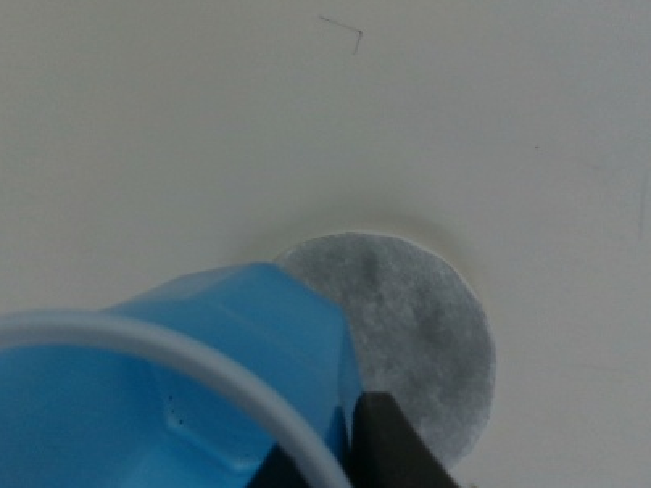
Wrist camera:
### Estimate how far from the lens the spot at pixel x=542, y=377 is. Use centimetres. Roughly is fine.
25

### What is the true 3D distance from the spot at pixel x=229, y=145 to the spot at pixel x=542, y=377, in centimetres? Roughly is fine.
13

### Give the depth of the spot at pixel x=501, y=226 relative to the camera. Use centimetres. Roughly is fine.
24

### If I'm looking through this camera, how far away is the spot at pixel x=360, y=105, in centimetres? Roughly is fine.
24

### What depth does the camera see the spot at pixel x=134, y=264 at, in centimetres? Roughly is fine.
26

